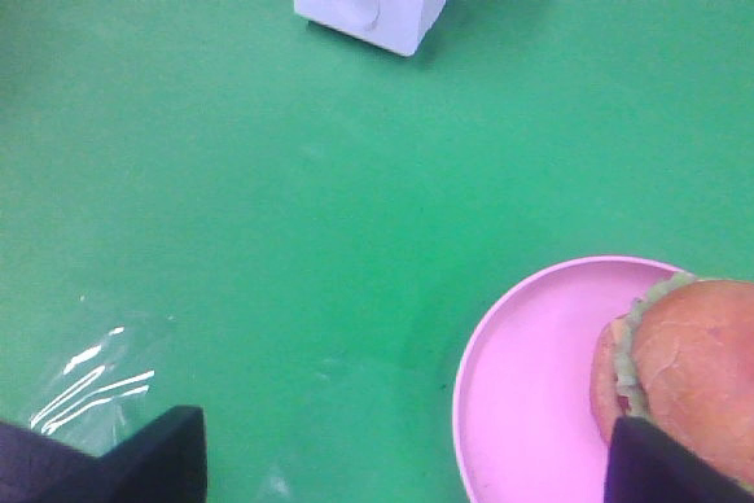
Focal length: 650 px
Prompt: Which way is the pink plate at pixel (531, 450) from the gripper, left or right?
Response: right

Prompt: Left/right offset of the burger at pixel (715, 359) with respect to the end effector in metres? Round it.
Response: right 0.14 metres

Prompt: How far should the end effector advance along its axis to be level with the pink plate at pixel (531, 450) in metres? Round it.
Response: 0.21 metres

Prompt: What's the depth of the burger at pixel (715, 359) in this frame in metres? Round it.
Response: 0.30 metres

